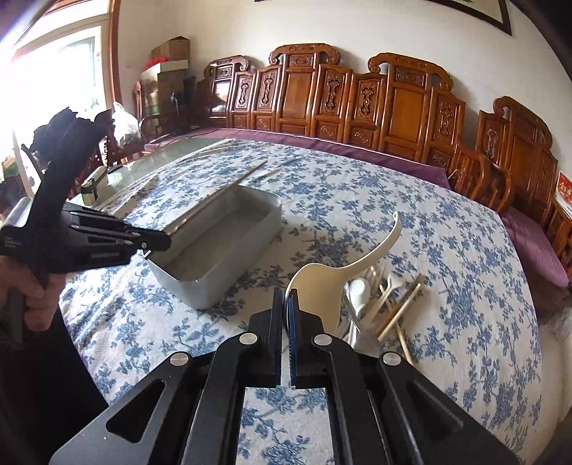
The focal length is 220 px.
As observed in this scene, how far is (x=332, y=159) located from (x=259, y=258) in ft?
1.52

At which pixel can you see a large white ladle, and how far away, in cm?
(322,286), 14.5 cm

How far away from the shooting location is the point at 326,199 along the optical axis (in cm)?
44.6

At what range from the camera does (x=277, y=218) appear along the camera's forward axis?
13.24 inches

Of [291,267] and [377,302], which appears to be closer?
[377,302]

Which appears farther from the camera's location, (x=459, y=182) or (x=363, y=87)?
(x=363, y=87)

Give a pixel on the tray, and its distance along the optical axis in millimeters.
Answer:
(229, 283), 265 millimeters

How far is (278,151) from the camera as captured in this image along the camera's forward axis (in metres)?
0.69

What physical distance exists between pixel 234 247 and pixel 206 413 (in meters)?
0.22

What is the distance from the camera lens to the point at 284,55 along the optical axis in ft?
3.64

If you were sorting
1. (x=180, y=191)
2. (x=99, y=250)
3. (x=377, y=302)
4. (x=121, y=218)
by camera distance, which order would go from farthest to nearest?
(x=180, y=191) → (x=121, y=218) → (x=377, y=302) → (x=99, y=250)

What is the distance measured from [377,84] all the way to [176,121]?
1.57m

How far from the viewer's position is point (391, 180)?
54.2 cm

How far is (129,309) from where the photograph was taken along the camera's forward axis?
0.24 metres

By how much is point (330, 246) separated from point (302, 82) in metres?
1.33

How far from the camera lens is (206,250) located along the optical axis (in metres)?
0.33

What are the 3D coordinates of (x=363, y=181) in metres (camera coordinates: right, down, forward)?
(0.200, -0.153, 0.522)

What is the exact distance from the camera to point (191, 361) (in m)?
0.07

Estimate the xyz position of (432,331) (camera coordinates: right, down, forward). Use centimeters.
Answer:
(18.7, 11.3, 21.6)

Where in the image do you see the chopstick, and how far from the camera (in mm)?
(215, 195), 360 mm
